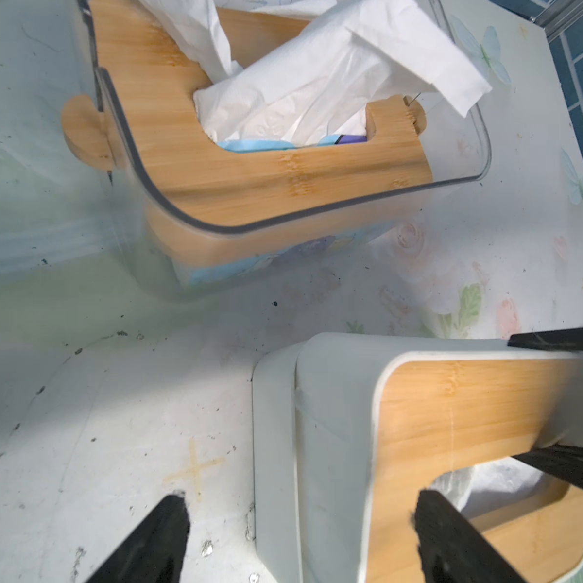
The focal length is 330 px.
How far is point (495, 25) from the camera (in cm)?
45.8
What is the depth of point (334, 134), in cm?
16.6
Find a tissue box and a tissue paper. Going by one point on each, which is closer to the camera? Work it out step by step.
Tissue box: pixel (307, 193), depth: about 15.6 cm
Tissue paper: pixel (372, 51), depth: about 11.9 cm
Compare the depths: 11.9 < 15.6
Answer: tissue paper
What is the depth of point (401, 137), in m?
0.195
